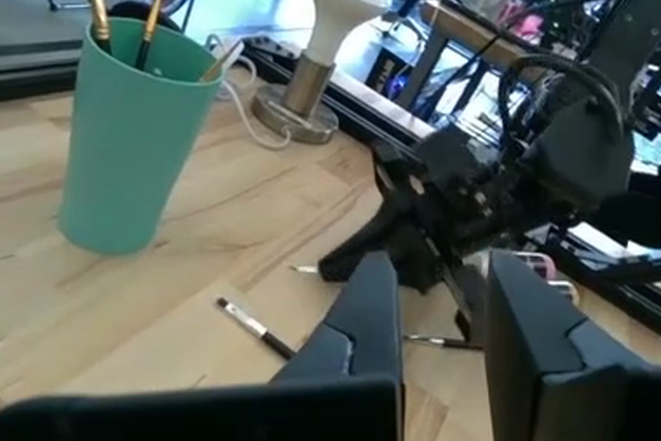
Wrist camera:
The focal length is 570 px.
Input: Please tell me how long the teal cup is.
Output: About 5.5 inches, I think.
